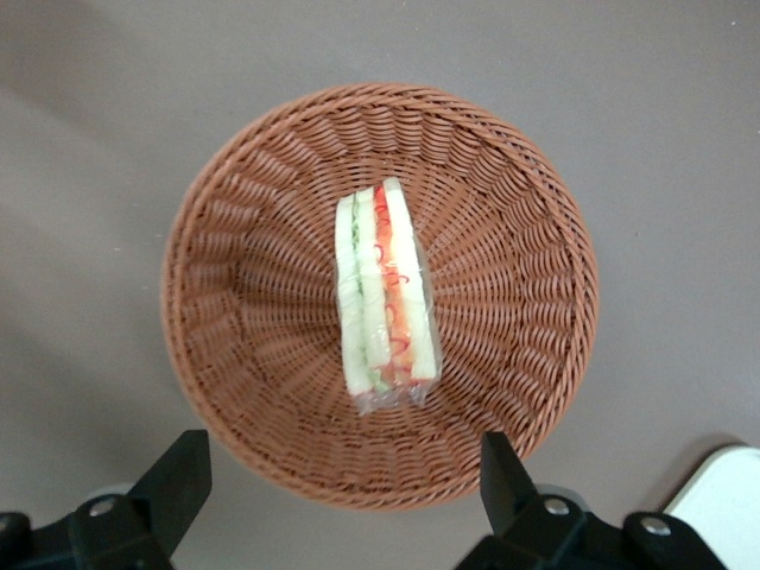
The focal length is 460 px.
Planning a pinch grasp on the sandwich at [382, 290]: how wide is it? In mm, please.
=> 54mm
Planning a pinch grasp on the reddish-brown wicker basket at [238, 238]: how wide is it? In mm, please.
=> 290mm
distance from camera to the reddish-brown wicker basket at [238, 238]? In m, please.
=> 0.34m
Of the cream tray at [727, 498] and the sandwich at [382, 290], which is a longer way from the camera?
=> the cream tray
